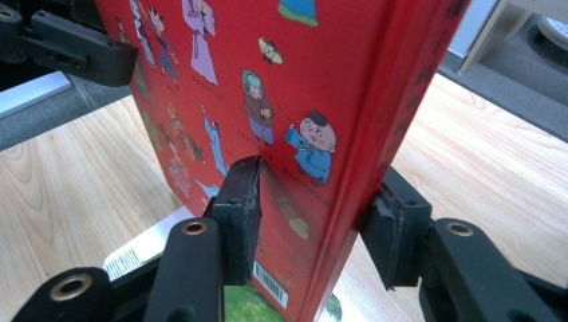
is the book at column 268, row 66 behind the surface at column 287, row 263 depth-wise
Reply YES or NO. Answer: NO
